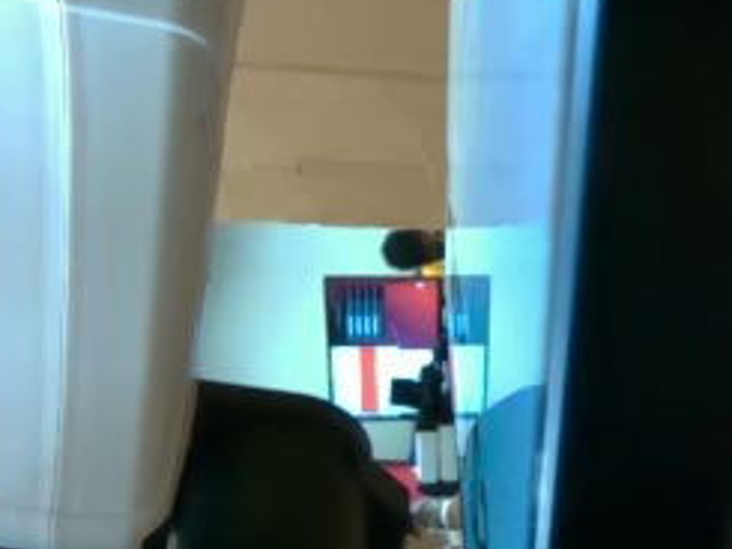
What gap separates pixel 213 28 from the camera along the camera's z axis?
26.4 cm

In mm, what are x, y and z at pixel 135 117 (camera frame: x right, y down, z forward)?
(-58, -41, 272)

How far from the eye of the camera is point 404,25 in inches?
32.52

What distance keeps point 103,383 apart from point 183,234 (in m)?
0.06

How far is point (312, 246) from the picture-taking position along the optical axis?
145.44 inches

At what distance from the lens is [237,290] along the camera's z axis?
147.85 inches

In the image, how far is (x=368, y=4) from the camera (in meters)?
0.82

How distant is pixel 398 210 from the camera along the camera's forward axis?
0.92m

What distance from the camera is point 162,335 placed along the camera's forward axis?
1.050 ft

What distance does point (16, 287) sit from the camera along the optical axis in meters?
0.30

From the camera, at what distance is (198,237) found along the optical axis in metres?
0.31

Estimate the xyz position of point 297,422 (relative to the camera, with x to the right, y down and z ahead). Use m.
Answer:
(-0.026, 0.062, 0.420)

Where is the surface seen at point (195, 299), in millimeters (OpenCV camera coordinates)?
(-52, 8, 333)
